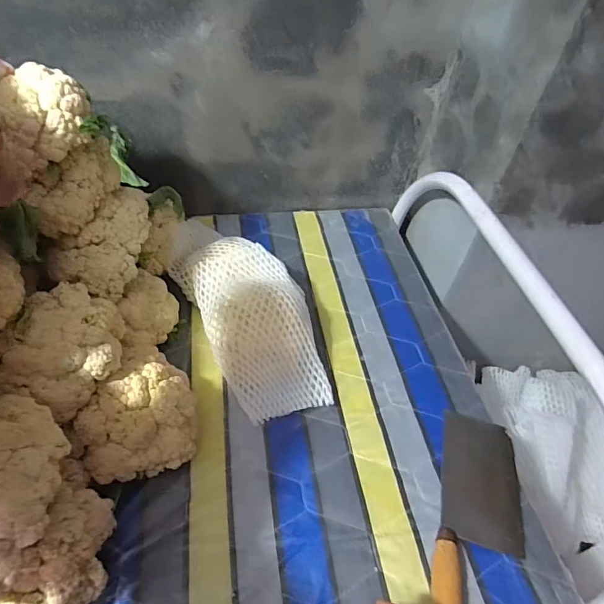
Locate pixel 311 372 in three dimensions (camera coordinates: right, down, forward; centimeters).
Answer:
(1.0, 10.9, 66.9)

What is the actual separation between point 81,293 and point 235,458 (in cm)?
30.4

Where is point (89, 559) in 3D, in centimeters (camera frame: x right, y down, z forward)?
(-22.2, 26.9, 42.4)

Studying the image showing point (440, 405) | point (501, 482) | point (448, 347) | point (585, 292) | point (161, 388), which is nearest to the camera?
point (161, 388)

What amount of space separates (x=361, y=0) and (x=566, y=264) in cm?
84.1

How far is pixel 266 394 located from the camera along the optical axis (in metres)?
0.640

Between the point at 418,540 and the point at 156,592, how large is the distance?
31.9 cm

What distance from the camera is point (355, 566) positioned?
520mm

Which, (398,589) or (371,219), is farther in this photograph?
(371,219)

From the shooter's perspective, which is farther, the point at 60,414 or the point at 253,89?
the point at 253,89

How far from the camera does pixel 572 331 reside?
0.588 meters

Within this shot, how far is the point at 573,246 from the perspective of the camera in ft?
3.891

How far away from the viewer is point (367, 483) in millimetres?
599

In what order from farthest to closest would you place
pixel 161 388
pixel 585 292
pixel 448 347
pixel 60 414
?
pixel 585 292 > pixel 448 347 > pixel 161 388 > pixel 60 414

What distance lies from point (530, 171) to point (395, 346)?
352 millimetres

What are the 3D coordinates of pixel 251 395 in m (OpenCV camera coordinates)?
(-0.078, 0.139, 0.635)

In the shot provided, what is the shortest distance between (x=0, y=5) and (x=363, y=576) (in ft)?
3.115

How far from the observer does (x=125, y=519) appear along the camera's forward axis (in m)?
0.520

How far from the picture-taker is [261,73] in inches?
32.21

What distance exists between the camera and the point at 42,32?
2.238ft

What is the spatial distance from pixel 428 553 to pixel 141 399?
398 millimetres

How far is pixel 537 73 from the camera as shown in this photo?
2.267 ft

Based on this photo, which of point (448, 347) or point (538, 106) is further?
point (448, 347)
